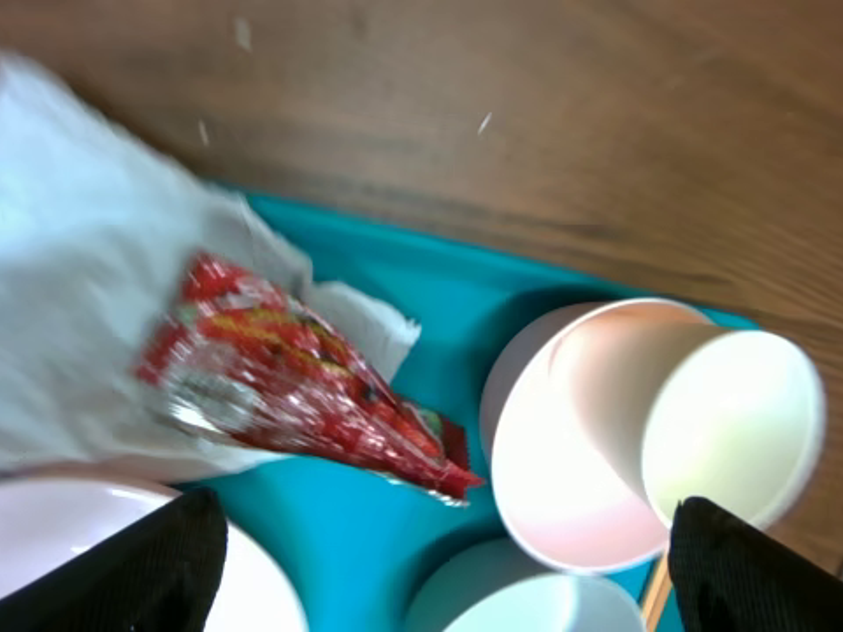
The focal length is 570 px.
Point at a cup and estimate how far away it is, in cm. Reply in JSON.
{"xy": [734, 430], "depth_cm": 19.3}
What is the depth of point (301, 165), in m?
0.218
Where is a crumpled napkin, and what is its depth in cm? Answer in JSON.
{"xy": [46, 281], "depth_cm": 19.1}
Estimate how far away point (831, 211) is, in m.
0.301
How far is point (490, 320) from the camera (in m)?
0.253
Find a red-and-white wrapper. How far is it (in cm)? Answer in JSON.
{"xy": [301, 376], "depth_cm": 20.1}
